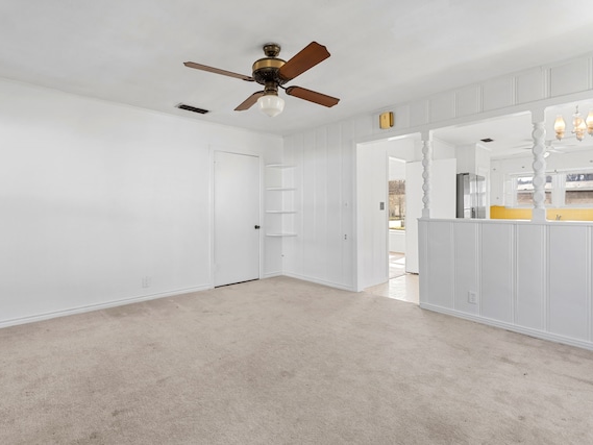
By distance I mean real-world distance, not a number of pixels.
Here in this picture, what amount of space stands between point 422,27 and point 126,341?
3.67m

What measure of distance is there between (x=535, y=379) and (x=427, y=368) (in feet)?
2.35

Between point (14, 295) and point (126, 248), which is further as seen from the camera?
point (126, 248)

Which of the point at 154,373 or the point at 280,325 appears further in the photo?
the point at 280,325

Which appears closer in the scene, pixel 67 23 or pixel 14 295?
pixel 67 23

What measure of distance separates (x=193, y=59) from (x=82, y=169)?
203cm

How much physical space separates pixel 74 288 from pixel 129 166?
64.3 inches

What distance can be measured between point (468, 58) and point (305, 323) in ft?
9.86

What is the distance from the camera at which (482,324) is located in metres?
3.47

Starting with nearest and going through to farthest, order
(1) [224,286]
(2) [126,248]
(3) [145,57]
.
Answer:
(3) [145,57] → (2) [126,248] → (1) [224,286]

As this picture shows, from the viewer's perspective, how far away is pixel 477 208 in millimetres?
6529

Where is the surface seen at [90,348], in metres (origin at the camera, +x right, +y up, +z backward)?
(-1.85, -1.13, -2.81)

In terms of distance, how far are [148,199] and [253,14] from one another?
294cm

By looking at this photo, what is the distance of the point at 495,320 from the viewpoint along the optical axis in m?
3.42

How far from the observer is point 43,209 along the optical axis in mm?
3502

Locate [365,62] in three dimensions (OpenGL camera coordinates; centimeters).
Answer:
(64, 149, -300)

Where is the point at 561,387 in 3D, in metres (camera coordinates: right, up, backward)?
(1.82, -1.13, -2.26)

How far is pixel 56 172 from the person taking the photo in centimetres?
359

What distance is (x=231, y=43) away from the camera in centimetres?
260

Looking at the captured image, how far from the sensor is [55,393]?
2123 mm

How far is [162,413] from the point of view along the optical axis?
193cm

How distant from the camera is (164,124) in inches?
175

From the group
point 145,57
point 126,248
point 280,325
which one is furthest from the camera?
point 126,248
